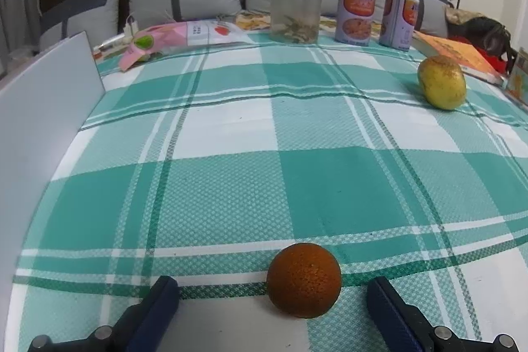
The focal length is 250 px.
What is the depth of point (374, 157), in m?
0.17
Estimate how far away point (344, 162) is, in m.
0.17
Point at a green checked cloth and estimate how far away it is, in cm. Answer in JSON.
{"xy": [209, 160], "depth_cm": 17.0}
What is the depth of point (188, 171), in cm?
16.4
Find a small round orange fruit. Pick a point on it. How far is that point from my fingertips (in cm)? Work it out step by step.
Where the fingertips would meet: at (270, 276), depth ≈ 13.1 cm
Small round orange fruit: at (305, 280), depth ≈ 9.4 cm
Ahead = object depth - fingertip depth = 9.4 - 13.1 = -3.7 cm
Right of the fingertips ≈ 1.3 cm
Down from the fingertips ≈ -0.8 cm
Straight-line distance = sqrt(ahead^2 + right^2 + down^2) = sqrt((-3.7)^2 + 1.3^2 + (-0.8)^2) = 4.0 cm
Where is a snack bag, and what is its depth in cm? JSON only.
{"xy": [163, 38], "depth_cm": 30.2}
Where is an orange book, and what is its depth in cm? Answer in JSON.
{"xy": [457, 55], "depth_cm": 34.7}
